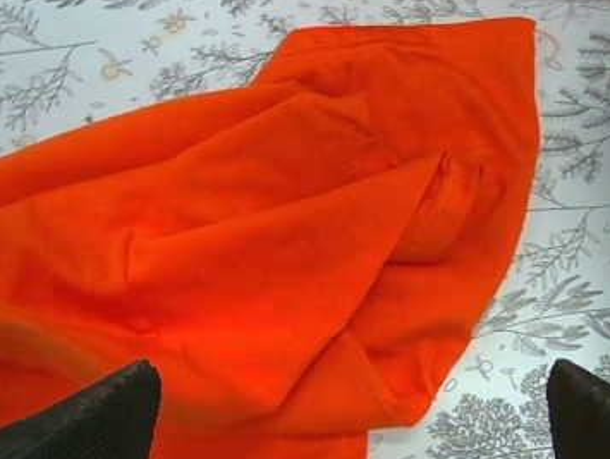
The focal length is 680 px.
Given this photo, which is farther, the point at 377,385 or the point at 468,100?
the point at 468,100

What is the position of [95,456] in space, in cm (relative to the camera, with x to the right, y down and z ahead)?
(-3.6, 3.9, 11.4)

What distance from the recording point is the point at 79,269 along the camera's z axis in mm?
316

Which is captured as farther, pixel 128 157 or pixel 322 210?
pixel 128 157

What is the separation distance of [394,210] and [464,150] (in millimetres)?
51

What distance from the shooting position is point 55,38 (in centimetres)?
37.5

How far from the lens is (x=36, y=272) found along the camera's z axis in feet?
1.047

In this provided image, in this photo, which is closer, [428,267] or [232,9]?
[428,267]

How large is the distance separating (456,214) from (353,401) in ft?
0.323

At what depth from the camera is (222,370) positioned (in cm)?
30.3

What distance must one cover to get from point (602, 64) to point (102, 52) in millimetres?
261

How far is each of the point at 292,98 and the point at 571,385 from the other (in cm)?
21.9

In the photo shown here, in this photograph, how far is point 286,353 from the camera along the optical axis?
30.0 cm

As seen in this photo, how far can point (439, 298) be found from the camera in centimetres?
31.3

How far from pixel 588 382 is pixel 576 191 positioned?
23.3 cm

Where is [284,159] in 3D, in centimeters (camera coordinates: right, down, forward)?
(-0.9, -3.2, 32.1)

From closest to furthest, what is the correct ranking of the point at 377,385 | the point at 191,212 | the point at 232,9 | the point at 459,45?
1. the point at 377,385
2. the point at 191,212
3. the point at 459,45
4. the point at 232,9

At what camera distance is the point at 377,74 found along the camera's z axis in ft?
1.118

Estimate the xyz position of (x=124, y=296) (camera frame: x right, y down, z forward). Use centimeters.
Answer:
(-8.2, 3.1, 31.4)

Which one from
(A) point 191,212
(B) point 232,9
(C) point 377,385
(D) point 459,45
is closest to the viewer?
(C) point 377,385

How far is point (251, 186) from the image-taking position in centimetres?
32.3

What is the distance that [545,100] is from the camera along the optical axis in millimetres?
345

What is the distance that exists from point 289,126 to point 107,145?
0.292 ft
